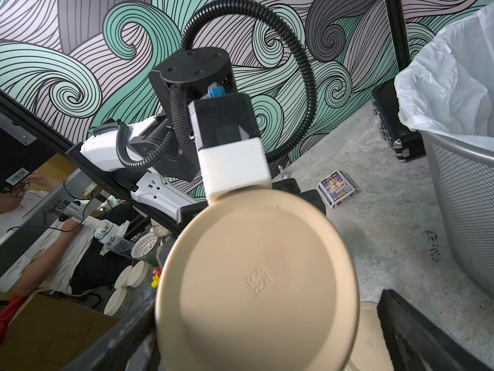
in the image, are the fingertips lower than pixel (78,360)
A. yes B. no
B
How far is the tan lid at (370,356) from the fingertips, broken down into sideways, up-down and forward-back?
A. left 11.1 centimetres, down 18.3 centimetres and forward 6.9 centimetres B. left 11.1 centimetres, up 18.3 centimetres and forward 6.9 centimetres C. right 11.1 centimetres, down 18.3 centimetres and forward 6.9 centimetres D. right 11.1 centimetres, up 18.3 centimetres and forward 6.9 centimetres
C
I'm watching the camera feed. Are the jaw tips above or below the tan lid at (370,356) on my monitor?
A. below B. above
B
